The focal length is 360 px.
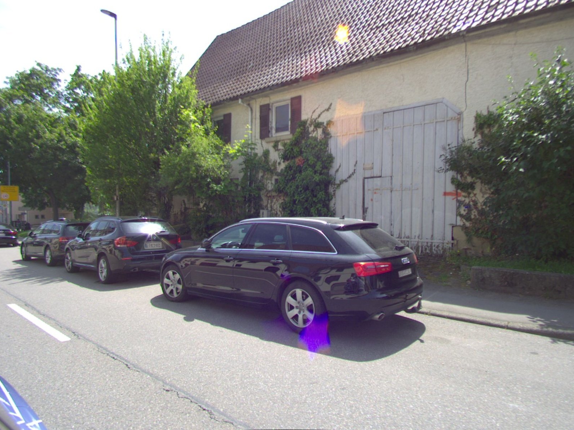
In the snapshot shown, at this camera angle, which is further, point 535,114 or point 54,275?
point 54,275

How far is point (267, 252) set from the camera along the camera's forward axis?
16.1 ft

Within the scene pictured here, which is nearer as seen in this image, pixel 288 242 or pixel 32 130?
pixel 288 242

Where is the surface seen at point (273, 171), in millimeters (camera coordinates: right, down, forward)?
(-442, -1431, 12177)

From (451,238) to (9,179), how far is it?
45323 millimetres

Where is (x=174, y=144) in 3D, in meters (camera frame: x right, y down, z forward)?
(-4.35, -2.66, 13.88)

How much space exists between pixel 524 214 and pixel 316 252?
422cm

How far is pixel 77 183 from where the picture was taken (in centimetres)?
3028

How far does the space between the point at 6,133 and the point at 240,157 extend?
1213 inches

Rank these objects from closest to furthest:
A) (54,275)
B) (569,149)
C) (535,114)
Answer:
(569,149), (535,114), (54,275)

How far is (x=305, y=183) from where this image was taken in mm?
11102

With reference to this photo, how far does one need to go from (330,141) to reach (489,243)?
5.01m

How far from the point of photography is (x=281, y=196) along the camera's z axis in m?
11.8

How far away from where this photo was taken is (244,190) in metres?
13.1

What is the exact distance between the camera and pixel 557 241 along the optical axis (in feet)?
20.7

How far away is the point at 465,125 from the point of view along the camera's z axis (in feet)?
27.0

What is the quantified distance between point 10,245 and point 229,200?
18.5m

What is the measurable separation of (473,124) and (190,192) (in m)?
7.93

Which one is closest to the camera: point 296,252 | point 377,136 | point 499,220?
point 296,252

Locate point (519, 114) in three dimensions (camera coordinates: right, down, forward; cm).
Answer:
(397, -167, 609)

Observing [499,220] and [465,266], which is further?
[465,266]

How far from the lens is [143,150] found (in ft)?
42.5

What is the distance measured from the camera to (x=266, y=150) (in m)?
12.4
